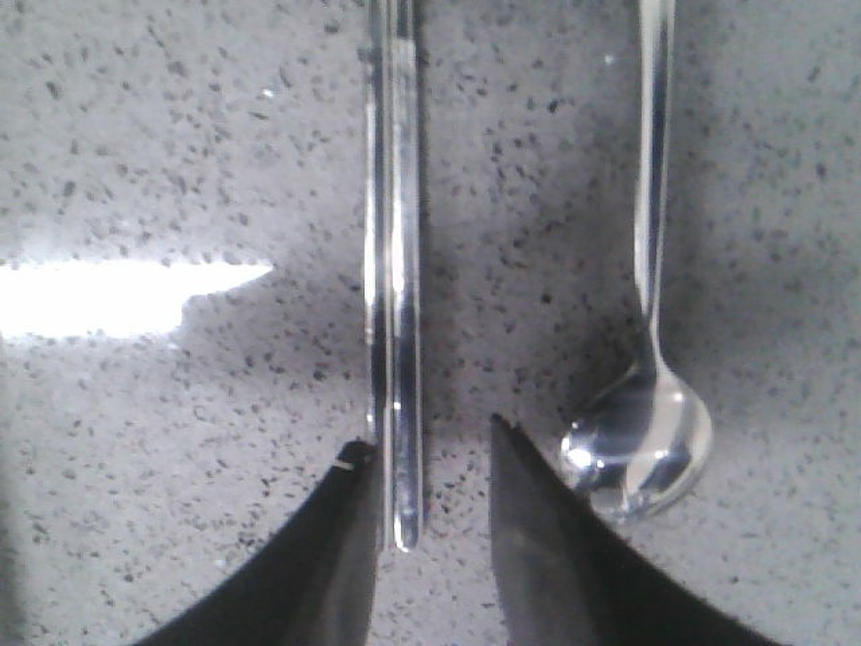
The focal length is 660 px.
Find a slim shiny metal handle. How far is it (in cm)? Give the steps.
Position in the image: (393, 303)
Edge pixels: (366, 275), (418, 274)
Apparent size = sqrt((418 - 366)**2 + (275 - 274)**2) = 52 px
Actual size ~ 1.2 cm
Distance = focal length * actual size / apparent size = 660 * 1.2 / 52 = 15.2 cm
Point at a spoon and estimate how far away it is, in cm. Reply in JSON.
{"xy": [635, 450], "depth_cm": 15.7}
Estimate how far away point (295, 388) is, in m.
0.15
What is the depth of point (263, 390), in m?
0.15
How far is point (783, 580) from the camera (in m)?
0.17
